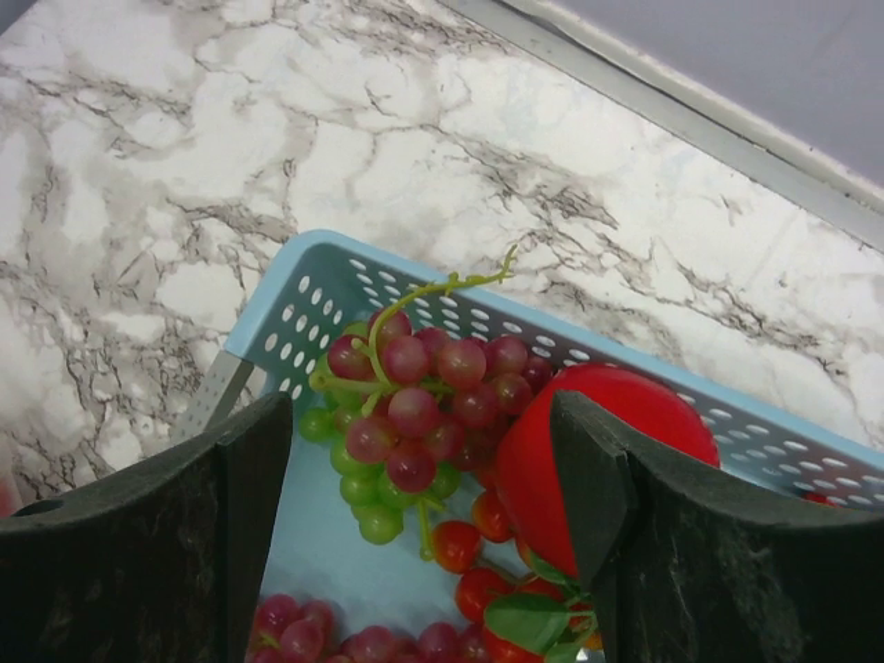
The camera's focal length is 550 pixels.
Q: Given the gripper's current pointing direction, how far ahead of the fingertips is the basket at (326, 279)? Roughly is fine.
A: 10 cm
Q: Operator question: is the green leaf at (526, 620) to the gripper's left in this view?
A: no
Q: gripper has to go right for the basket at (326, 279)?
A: no
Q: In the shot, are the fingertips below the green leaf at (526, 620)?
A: no
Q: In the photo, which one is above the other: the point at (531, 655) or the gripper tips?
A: the gripper tips
